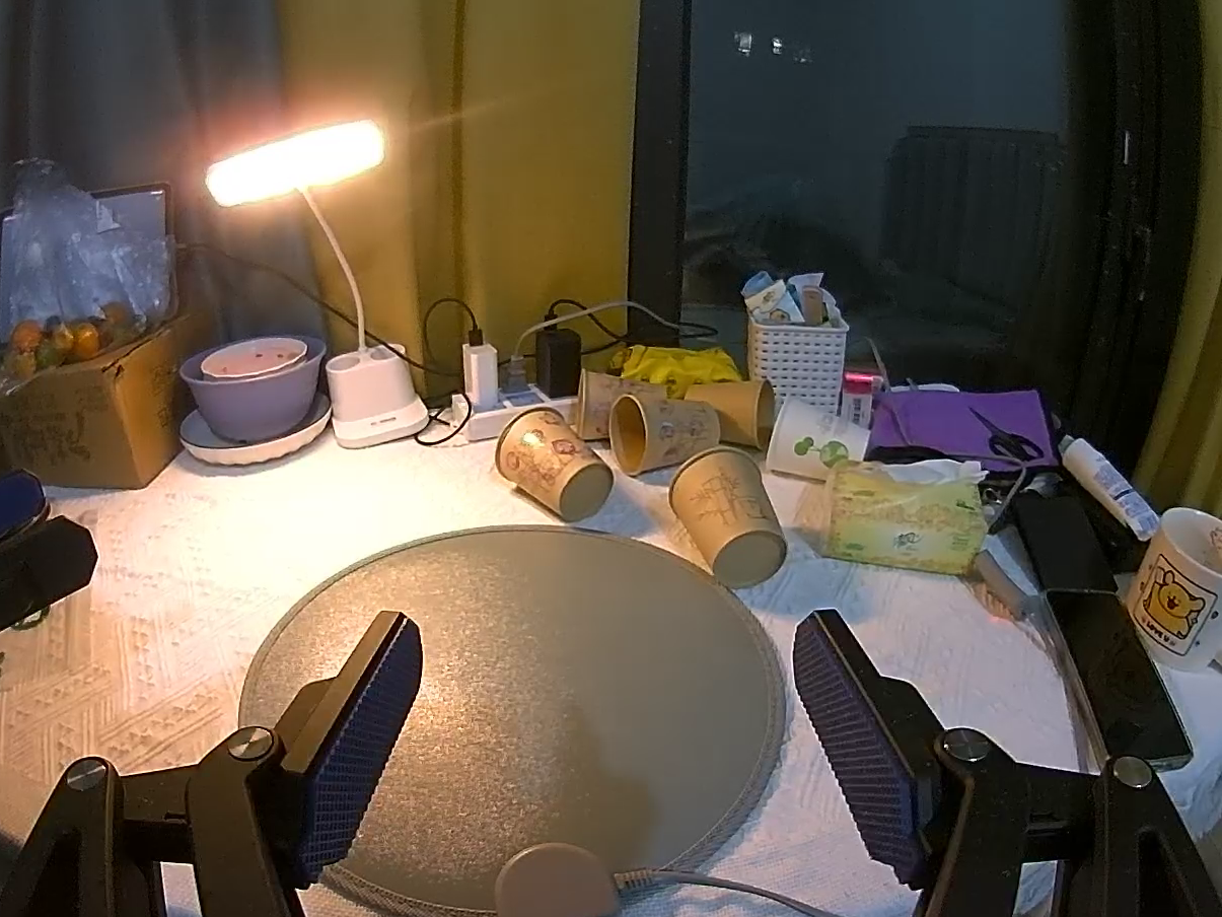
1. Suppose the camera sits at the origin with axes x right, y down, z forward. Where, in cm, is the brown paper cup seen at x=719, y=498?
[7.5, 3.2, 41.6]
